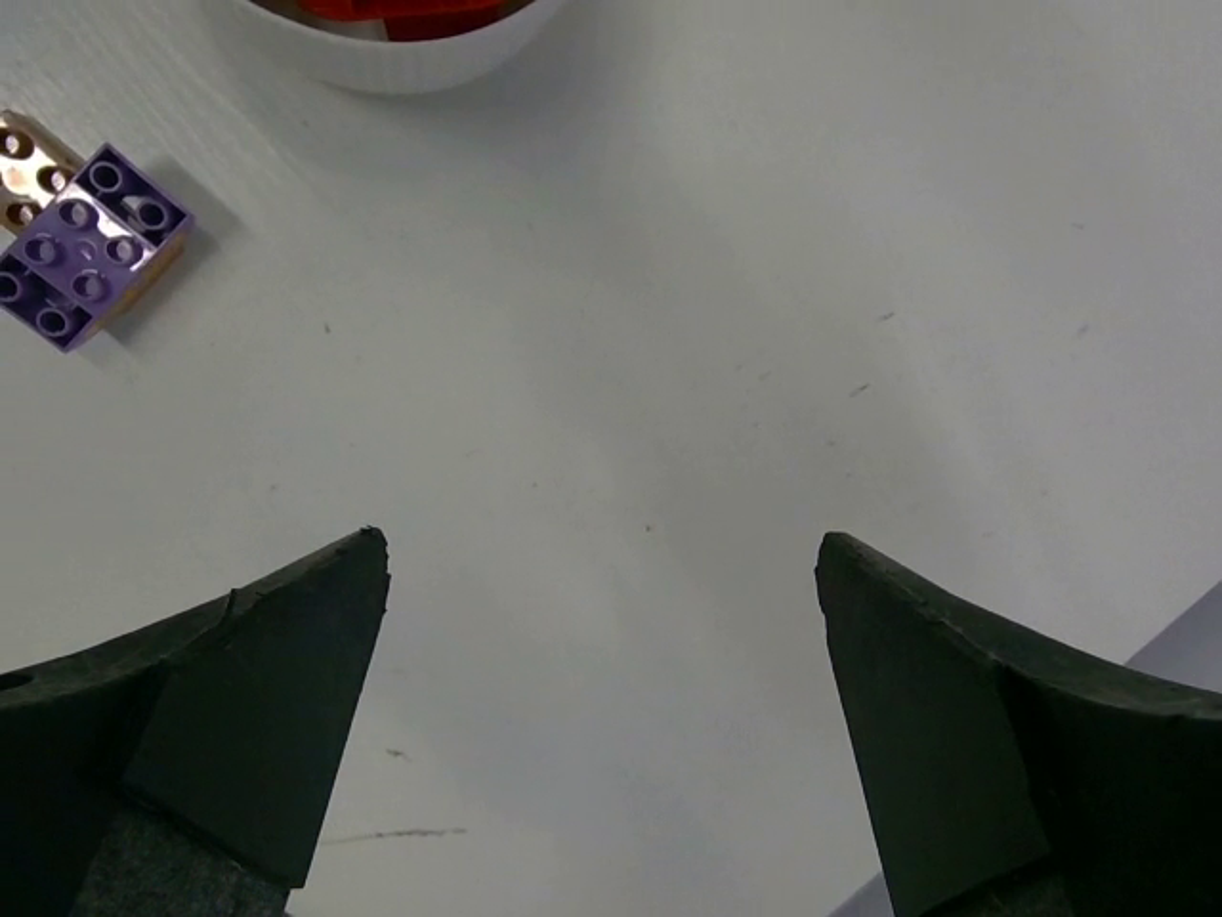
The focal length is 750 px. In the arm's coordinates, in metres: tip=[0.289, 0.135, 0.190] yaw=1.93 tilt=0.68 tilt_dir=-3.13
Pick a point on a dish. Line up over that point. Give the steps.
Dish: at (411, 73)
Going straight down, the gripper lands at: (506, 397)
Offset right in the image ≈ -0.031 m
Offset up in the image ≈ 0.111 m
Image right, in the arm's axes = (cos(yaw), sin(yaw)) = (cos(1.93), sin(1.93)) = (-0.352, 0.936)
Image up, in the arm's axes = (-sin(yaw), cos(yaw)) = (-0.936, -0.352)
Move = offset right × image right + offset up × image up = -0.031 × (-0.352, 0.936) + 0.111 × (-0.936, -0.352) = (-0.093, -0.068) m
Target = tip + move = (0.289, 0.135) + (-0.093, -0.068) = (0.196, 0.067) m
Distance to move = √((-0.093)² + (-0.068)²) = 0.115 m
Already lined up (within 0.02 m)? 0.115 ≥ 0.02, so no
